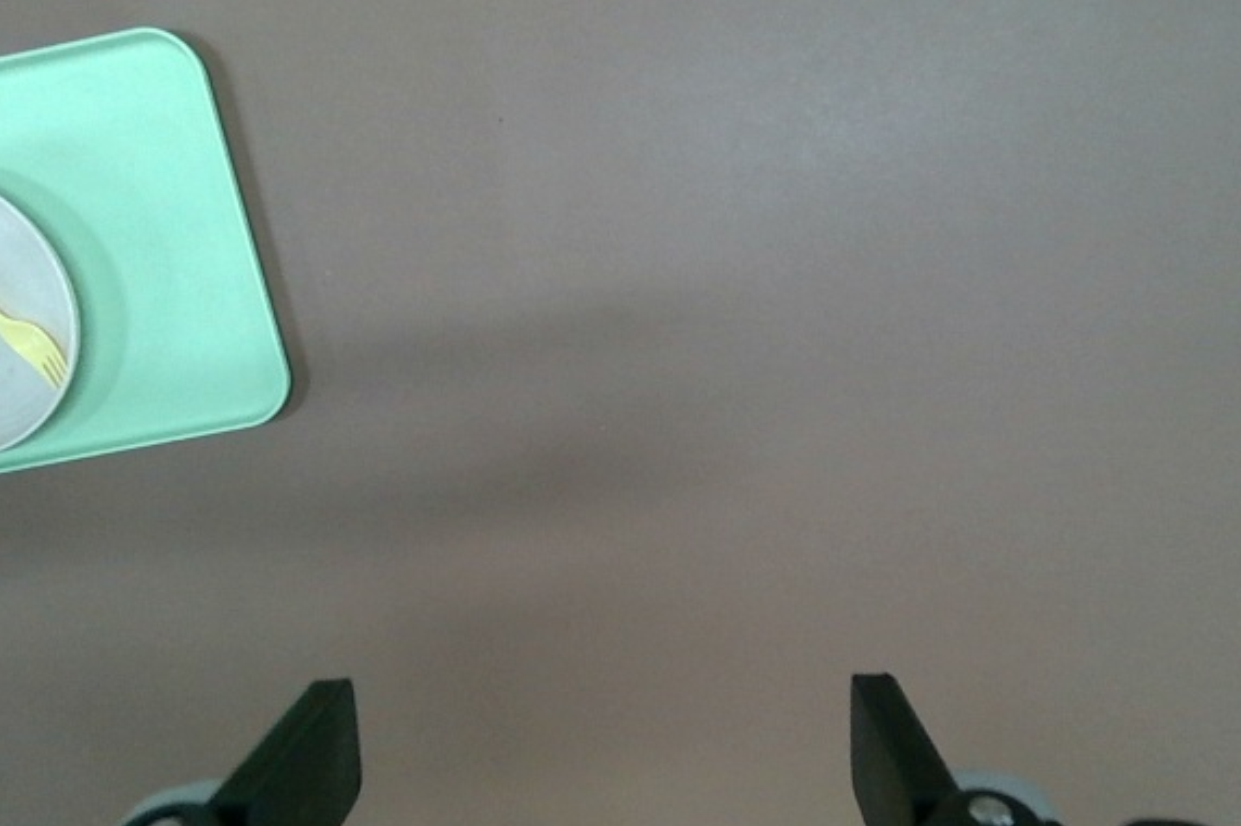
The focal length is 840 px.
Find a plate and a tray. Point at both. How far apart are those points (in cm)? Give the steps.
Plate: pixel (11, 261), depth ~ 56.8 cm
Tray: pixel (94, 131), depth ~ 54.8 cm
Gap across the image ~ 10.8 cm
Depth gap = 56.8 - 54.8 = 2.0 cm
Total distance = sqrt(gap across the image**2 + depth gap**2) = sqrt(10.8**2 + 2.0**2) = 11.0 cm
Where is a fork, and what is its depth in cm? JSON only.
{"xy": [27, 337], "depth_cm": 57.3}
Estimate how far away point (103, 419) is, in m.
0.589
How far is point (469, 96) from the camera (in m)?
0.540
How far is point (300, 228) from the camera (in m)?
0.561
